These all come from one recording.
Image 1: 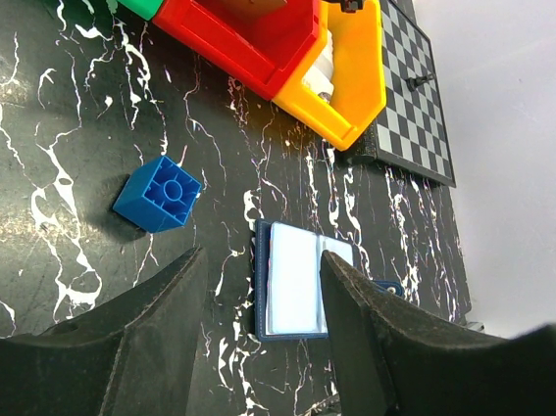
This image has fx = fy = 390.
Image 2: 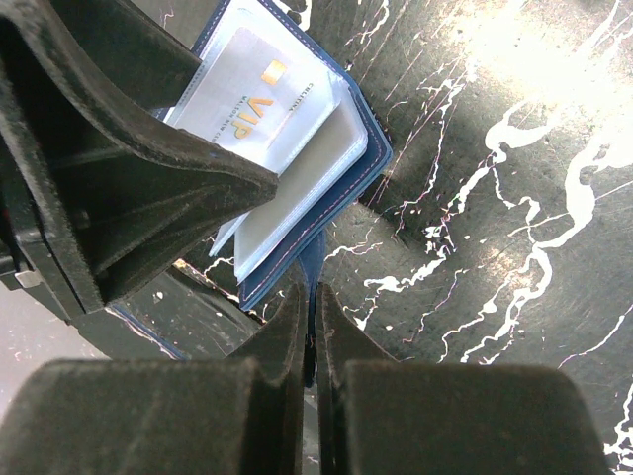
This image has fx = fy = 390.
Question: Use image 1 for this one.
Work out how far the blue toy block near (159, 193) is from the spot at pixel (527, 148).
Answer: around 721mm

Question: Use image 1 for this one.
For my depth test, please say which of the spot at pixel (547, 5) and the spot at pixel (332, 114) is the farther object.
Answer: the spot at pixel (547, 5)

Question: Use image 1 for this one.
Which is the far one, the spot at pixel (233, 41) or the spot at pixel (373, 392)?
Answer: the spot at pixel (233, 41)

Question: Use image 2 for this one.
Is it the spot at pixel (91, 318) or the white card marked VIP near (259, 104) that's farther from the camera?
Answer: the spot at pixel (91, 318)

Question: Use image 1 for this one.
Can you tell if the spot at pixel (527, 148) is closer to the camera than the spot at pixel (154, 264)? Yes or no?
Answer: no

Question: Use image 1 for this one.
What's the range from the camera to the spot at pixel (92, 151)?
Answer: around 241mm

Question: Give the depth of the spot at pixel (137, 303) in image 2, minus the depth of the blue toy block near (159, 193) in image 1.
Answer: 85mm

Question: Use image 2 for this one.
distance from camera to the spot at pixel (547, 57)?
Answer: around 170mm

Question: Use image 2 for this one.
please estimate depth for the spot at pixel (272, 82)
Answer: around 192mm

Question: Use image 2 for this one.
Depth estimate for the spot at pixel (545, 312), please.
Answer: around 207mm

